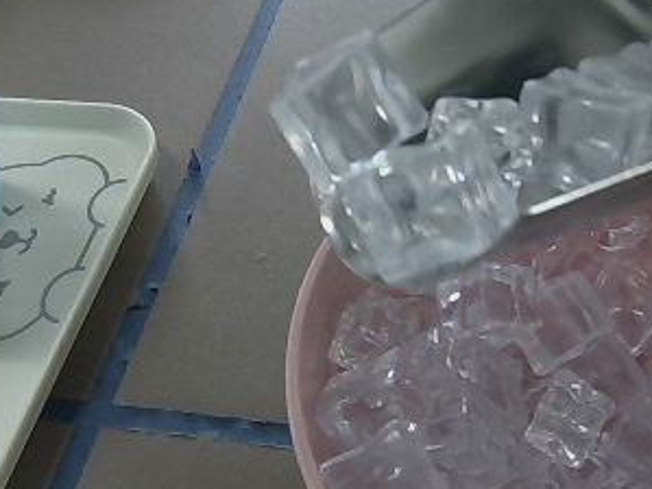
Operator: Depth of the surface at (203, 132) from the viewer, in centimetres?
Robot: 47.0 cm
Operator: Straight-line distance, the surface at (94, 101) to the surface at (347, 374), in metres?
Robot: 0.266 m
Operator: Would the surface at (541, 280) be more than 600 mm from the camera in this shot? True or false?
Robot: false
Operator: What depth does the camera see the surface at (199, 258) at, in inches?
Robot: 16.5 in
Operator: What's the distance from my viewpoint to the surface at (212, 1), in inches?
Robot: 21.2 in
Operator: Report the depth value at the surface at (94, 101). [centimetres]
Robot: 49.3 cm
